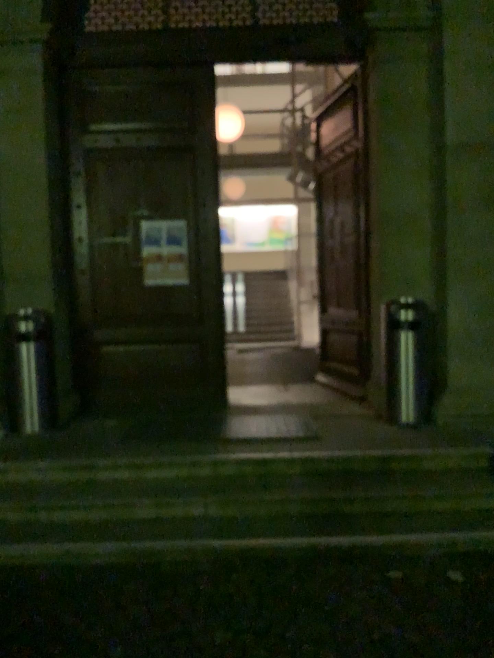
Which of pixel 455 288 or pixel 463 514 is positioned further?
pixel 455 288

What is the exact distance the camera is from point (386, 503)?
11.6 feet

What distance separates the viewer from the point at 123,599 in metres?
2.85

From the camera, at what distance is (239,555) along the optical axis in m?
3.20

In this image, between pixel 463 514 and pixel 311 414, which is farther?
pixel 311 414

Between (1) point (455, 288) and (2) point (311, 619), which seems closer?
(2) point (311, 619)

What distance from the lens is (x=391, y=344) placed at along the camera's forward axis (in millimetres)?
4676

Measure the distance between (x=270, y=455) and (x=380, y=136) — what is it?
2971 millimetres

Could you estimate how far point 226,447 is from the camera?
4.11 metres

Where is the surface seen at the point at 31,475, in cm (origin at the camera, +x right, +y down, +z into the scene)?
(-147, 105, 382)

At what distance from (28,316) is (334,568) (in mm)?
3132

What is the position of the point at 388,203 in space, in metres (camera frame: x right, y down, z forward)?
(1.27, -1.06, 5.00)

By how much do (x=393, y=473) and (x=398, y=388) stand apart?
0.97 meters

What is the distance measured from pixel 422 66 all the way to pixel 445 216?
1.33 m

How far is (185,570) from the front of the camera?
121 inches

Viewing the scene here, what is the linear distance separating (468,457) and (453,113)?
2.80m

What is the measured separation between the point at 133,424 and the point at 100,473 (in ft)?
3.07

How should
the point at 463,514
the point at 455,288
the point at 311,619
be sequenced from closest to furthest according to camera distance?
the point at 311,619
the point at 463,514
the point at 455,288

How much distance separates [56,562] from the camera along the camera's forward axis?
317 cm

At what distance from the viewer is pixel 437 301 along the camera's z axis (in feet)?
15.9

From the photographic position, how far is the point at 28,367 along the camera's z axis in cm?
456

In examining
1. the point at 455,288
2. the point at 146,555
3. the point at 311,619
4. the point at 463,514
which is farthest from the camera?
the point at 455,288

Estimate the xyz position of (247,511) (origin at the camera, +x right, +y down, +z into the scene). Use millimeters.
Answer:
(7, 1209, 3559)
